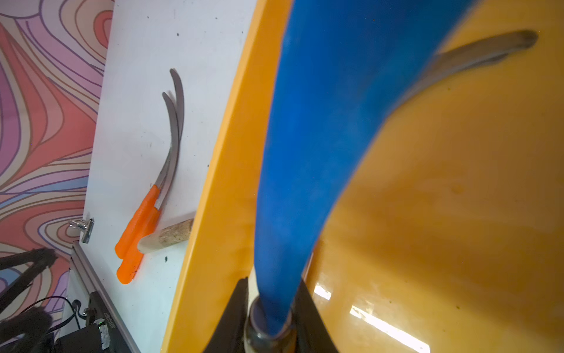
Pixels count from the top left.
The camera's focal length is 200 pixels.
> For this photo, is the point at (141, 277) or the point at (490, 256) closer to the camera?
The point at (490, 256)
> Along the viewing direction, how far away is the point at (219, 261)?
160 millimetres
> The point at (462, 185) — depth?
109 millimetres
